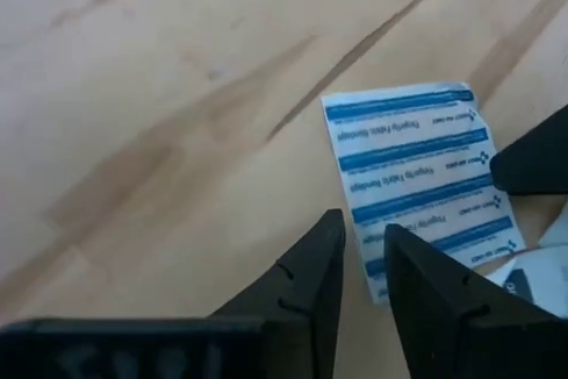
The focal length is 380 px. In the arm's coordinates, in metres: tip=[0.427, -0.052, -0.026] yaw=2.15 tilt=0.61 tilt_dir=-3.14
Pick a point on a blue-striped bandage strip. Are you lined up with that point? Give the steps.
Blue-striped bandage strip: at (422, 187)
Going straight down, the gripper lands at: (359, 238)
Gap right in the picture ≈ 0.024 m
Gap up in the picture ≈ 0.017 m
Picture right, in the arm's axes = (cos(yaw), sin(yaw)) = (cos(2.15), sin(2.15)) = (-0.547, 0.837)
Picture up, in the arm's axes = (-sin(yaw), cos(yaw)) = (-0.837, -0.547)
Move = gap right × picture right + gap up × picture up = 0.024 × (-0.547, 0.837) + 0.017 × (-0.837, -0.547) = (-0.027, 0.011) m
Target = tip + move = (0.427, -0.052) + (-0.027, 0.011) = (0.400, -0.041) m
Distance to move = √((-0.027)² + 0.011²) = 0.029 m
Lined up (within 0.02 m)? 0.029 ≥ 0.02, so no
